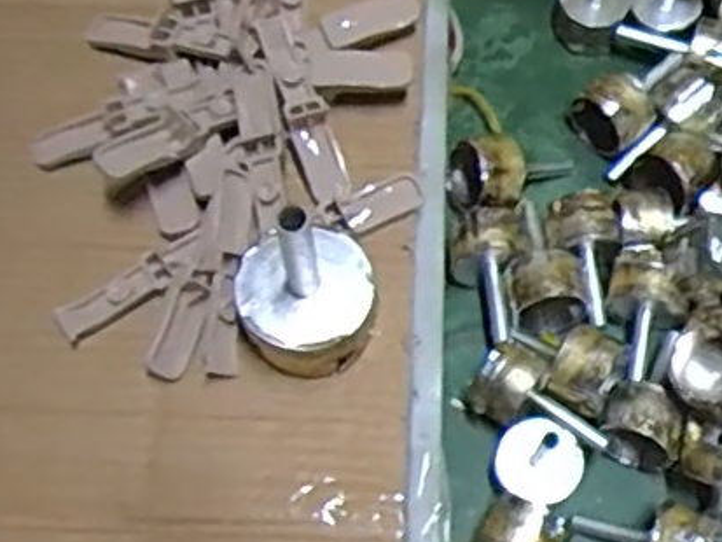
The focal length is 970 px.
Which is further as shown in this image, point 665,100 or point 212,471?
point 665,100

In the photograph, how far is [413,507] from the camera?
1.456 feet

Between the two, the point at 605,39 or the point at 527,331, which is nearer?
the point at 527,331

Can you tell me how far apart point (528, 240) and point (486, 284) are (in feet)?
0.163

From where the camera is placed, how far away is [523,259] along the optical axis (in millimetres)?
747

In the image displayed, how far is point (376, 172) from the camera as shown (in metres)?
0.504

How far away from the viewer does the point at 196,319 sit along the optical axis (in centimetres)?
47.2

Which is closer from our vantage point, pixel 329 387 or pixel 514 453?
pixel 329 387

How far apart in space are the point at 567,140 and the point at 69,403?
53.6 cm

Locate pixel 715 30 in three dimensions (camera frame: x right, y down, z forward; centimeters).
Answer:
(30.3, -20.5, 83.0)

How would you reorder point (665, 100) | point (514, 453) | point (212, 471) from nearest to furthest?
point (212, 471), point (514, 453), point (665, 100)

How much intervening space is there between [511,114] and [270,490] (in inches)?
20.11

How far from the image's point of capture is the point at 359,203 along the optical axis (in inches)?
19.56

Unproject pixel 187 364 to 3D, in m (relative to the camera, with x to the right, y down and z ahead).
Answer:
(-0.082, 0.045, 0.467)

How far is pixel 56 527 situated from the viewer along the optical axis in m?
0.443

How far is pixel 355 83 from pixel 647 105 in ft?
1.278

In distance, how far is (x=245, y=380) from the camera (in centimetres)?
46.8

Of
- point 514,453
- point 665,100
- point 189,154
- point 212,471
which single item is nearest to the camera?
point 212,471

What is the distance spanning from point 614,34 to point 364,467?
563 mm

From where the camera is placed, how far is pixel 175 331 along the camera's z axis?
0.470m

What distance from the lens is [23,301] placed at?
489 mm

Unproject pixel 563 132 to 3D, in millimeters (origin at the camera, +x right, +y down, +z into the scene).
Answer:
(180, -123, 861)

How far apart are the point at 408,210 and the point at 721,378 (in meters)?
0.330
